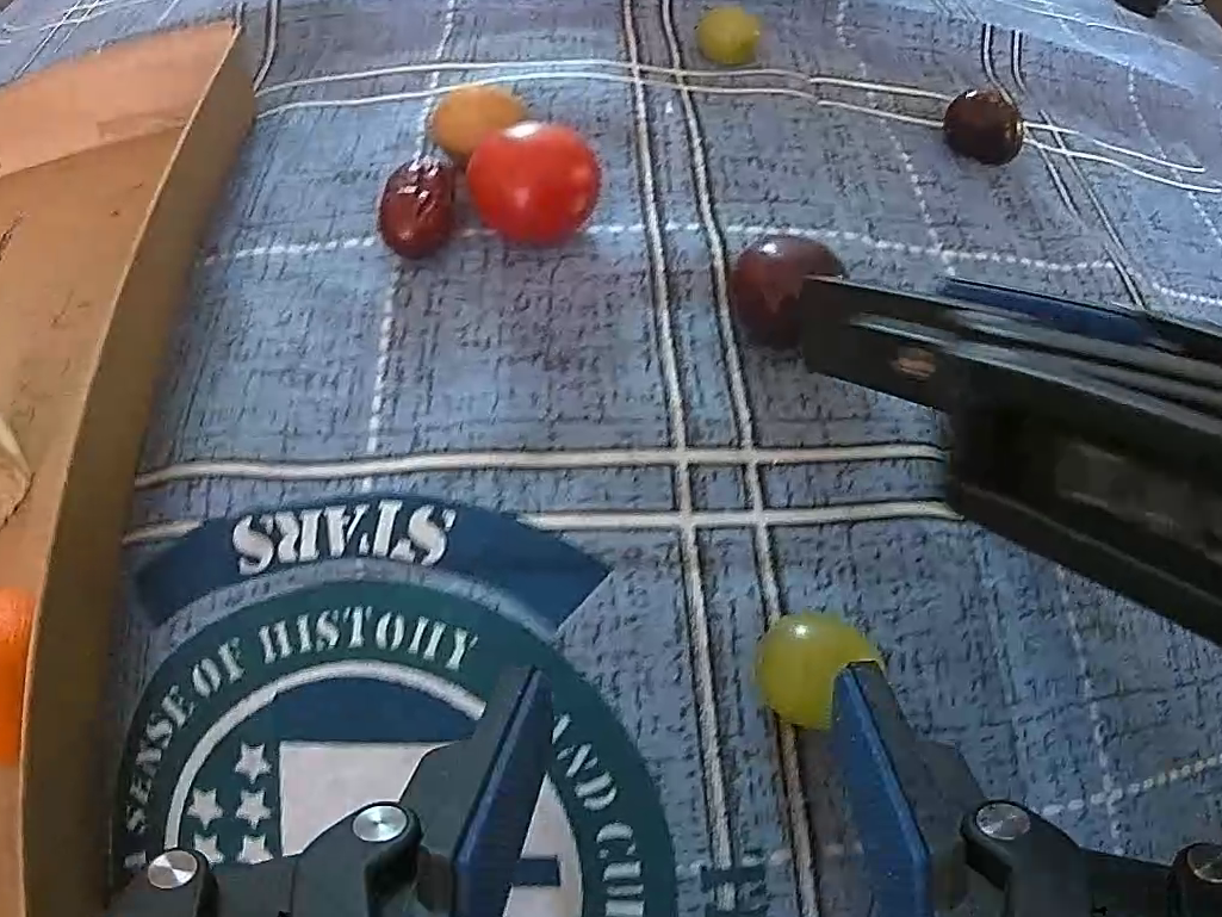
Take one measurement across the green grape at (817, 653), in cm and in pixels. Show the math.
True size ≈ 2.2 cm
Endpoints: (772, 710), (844, 621)
Apparent size = √((844 - 772)² + (710 - 621)²) = 114 px
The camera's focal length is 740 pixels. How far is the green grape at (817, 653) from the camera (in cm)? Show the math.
Depth = focal length × true size / apparent size = 740 × 2.2 / 114 = 14.3 cm
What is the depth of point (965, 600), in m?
0.154
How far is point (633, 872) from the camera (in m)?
0.123
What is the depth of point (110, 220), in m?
0.169
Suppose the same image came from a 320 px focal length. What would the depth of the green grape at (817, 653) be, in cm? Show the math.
Depth = focal length × true size / apparent size = 320 × 2.2 / 114 = 6.2 cm
